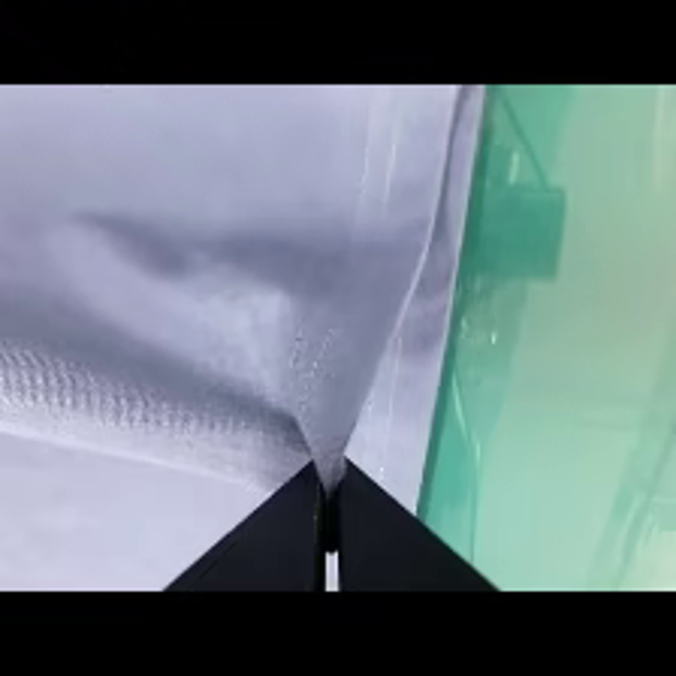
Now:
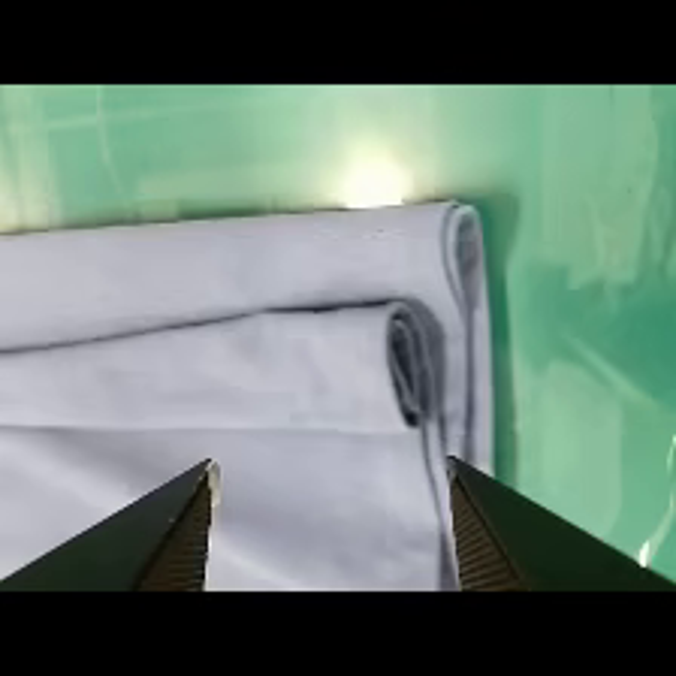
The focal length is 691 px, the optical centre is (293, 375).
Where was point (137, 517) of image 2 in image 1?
on the gripper
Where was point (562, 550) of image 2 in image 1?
on the gripper
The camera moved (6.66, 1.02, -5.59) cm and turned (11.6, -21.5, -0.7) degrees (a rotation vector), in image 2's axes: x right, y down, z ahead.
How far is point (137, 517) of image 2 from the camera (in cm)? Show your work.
Same point in image 1: it moves with the camera, so can't triangulate
Estimated depth: about 13.0 cm
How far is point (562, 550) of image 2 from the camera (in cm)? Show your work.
Same point in image 1: it moves with the camera, so can't triangulate
Estimated depth: about 11.5 cm
